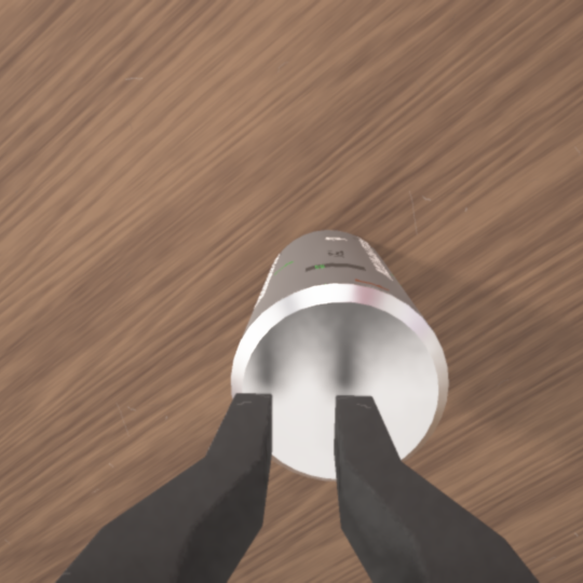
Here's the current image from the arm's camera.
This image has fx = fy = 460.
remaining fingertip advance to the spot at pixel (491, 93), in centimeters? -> 13.4 cm.
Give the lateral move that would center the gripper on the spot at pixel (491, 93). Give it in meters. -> Right 0.090 m.
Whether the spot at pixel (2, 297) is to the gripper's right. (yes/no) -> No.
